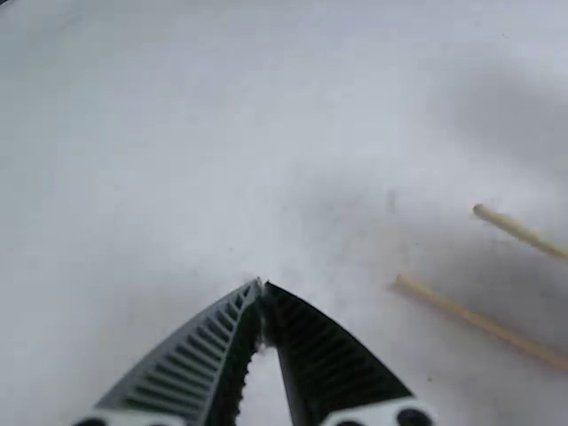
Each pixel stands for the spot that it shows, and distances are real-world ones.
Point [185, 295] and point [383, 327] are 107 mm apart.
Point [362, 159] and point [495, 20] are 177 mm apart.
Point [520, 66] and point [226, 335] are 292 mm apart.
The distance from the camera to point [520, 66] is 285 mm.
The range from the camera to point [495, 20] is 319 mm.
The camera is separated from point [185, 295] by 223 mm.
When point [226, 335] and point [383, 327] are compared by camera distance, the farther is point [383, 327].
